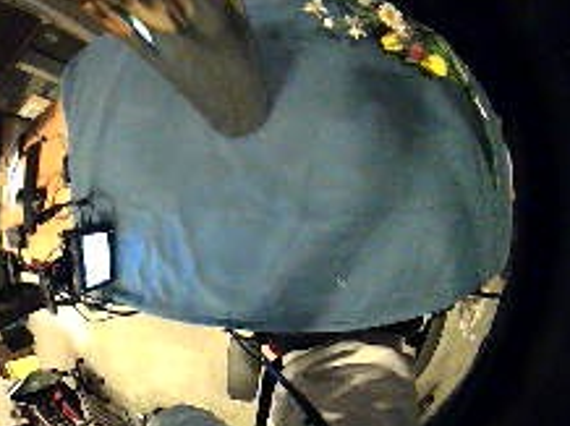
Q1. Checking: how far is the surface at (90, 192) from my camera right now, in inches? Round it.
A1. 12 inches

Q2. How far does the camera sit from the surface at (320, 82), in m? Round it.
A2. 0.30 metres

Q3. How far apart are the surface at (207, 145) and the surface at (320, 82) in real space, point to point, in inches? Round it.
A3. 8 inches

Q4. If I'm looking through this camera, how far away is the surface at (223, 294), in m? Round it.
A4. 0.32 metres

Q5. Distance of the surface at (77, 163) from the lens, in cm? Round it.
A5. 30 centimetres

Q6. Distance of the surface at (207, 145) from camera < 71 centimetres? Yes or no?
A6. yes

